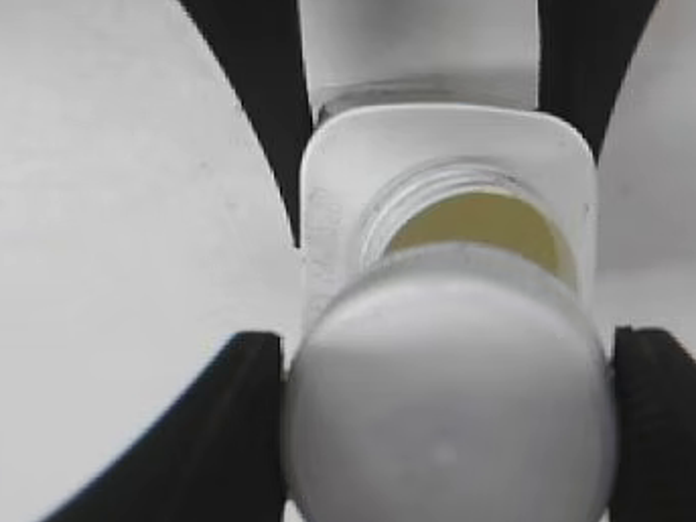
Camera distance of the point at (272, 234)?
Roughly 27.7 centimeters
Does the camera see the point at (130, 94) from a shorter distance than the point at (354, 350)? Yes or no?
No
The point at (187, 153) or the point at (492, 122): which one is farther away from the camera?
The point at (187, 153)
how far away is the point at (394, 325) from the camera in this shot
Roughly 10.3 centimeters
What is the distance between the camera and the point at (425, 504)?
Roughly 10.6 centimeters
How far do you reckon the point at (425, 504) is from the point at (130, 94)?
Roughly 18.8 centimeters
